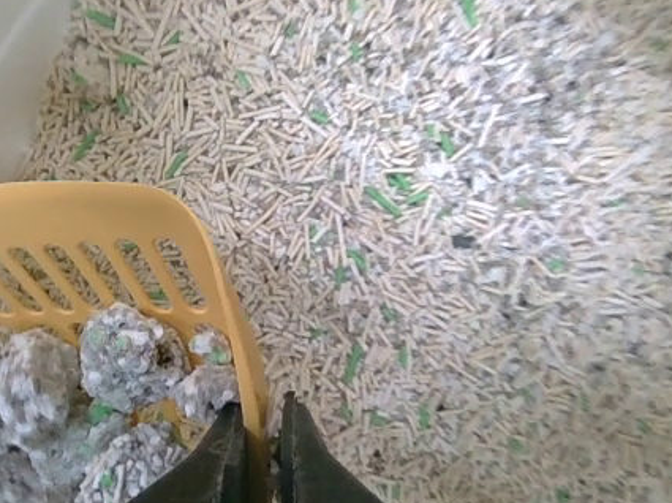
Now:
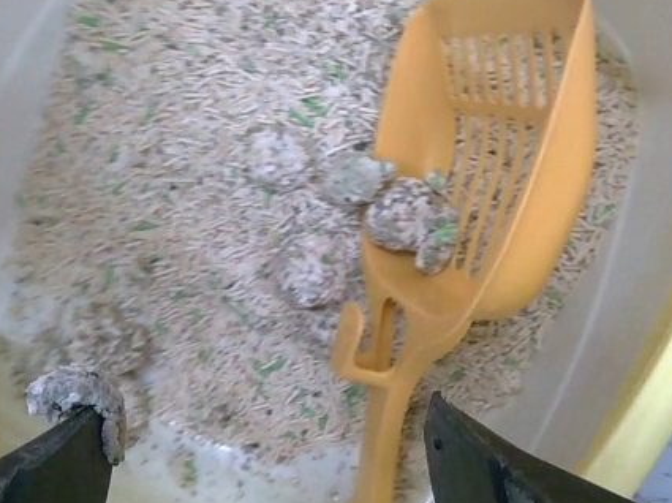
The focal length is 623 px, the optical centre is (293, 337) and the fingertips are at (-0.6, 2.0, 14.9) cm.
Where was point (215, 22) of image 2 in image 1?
[279, 46]
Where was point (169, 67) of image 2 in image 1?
[208, 101]
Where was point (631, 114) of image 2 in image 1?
out of view
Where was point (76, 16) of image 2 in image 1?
[85, 9]
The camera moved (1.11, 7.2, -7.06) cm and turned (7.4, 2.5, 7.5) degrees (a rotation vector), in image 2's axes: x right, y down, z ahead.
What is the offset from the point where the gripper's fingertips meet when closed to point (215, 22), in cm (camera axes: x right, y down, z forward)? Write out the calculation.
In image 1: (279, 46)
Lens distortion: small
Without the rotation = (279, 46) rotated by (-7.4, -2.5, -7.5) degrees = (222, 144)
Disparity in y = 144 - 22 = 122 px
Pixels from centre = 144 - 337 = -193 px
Depth = (focal length * move down - pixels from centre * move ahead) / disparity = (623 * 7.2 - (-193) * (-7.06)) / 122 = (4485.6 - 1362.58) / 122 = 3123.02 / 122 = 25.6 cm
Right of the camera = (x - centre x) * depth / focal length = (215 - 293) * 25.6 / 623 = -3.2 cm
Down from the camera = (y - centre y) * depth / focal length = (22 - 337) * 25.6 / 623 = -12.9 cm
From the fingertips = (right, down, depth) - fingertips = (-3.2, -12.9, 25.6) - (-0.6, 2.0, 14.9) = (-2.6, -14.9, 10.7) cm
If I closed now, would that point be between the fingertips? no
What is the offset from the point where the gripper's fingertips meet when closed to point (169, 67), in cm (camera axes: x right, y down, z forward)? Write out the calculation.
In image 1: (208, 101)
Lens distortion: small
Without the rotation = (208, 101) rotated by (-7.4, -2.5, -7.5) degrees = (160, 202)
Disparity in y = 202 - 67 = 135 px
Pixels from centre = 202 - 337 = -135 px
Depth = (focal length * move down - pixels from centre * move ahead) / disparity = (623 * 7.2 - (-135) * (-7.06)) / 135 = (4485.6 - 953.1) / 135 = 3532.5 / 135 = 26.2 cm
Right of the camera = (x - centre x) * depth / focal length = (169 - 293) * 26.2 / 623 = -5.2 cm
Down from the camera = (y - centre y) * depth / focal length = (67 - 337) * 26.2 / 623 = -11.4 cm
From the fingertips = (right, down, depth) - fingertips = (-5.2, -11.4, 26.2) - (-0.6, 2.0, 14.9) = (-4.6, -13.4, 11.3) cm
If I closed now, would that point be between the fingertips? no
